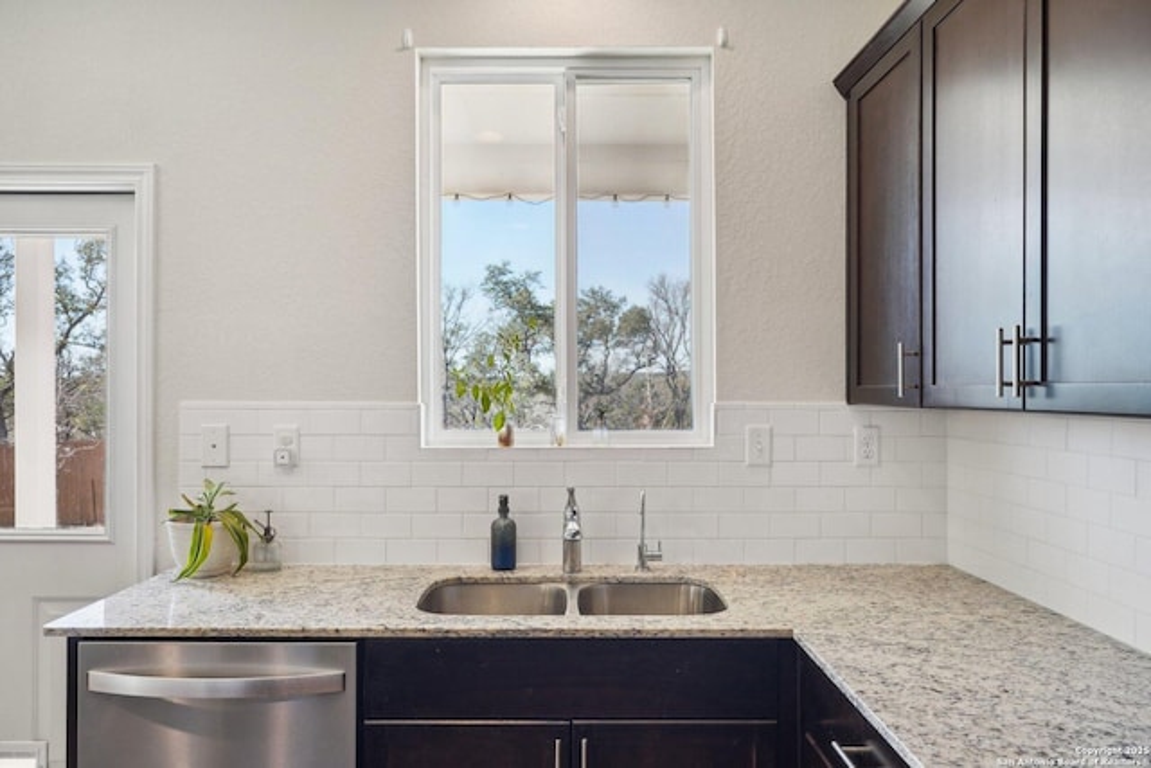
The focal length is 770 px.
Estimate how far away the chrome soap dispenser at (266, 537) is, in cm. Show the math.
Opposite edges: (267, 509), (267, 572)
Real size ≈ 18.3 cm
Size in the image = 572 − 509 = 63 px
Distance from the camera = focal length × real size ÷ size in the image = 770 × 18.3 ÷ 63 = 223.7 cm
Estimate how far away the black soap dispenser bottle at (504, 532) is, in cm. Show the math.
Opposite edges: (503, 494), (503, 571)
Real size ≈ 22.8 cm
Size in the image = 571 − 494 = 77 px
Distance from the camera = focal length × real size ÷ size in the image = 770 × 22.8 ÷ 77 = 228.0 cm
